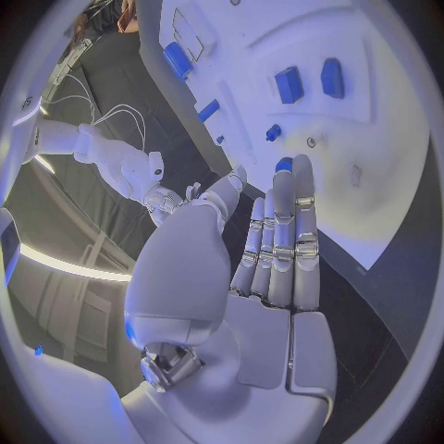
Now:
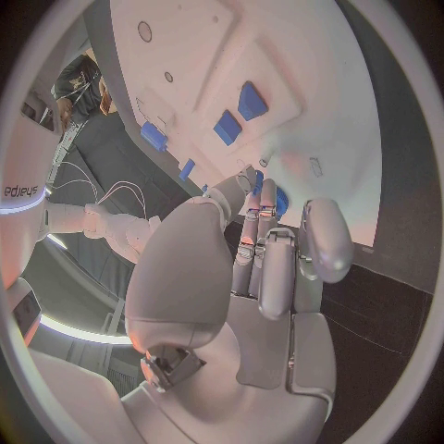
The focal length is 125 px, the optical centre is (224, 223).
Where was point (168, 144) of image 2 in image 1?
[191, 76]
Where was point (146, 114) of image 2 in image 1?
[180, 31]
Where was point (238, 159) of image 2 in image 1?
[276, 123]
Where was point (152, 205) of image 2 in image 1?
[151, 140]
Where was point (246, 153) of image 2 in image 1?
[290, 121]
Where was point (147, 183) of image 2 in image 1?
[149, 116]
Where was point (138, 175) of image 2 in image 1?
[141, 105]
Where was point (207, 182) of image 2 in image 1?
[225, 135]
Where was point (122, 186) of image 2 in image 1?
[123, 110]
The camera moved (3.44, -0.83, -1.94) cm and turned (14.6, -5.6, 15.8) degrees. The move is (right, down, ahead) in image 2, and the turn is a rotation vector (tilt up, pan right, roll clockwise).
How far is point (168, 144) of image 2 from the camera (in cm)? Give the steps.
In image 1: (191, 76)
Lens distortion: too large to triangulate
Estimated depth ≈ 27.6 cm
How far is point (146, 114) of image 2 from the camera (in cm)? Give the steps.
In image 1: (180, 31)
Lens distortion: too large to triangulate
Estimated depth ≈ 16.2 cm
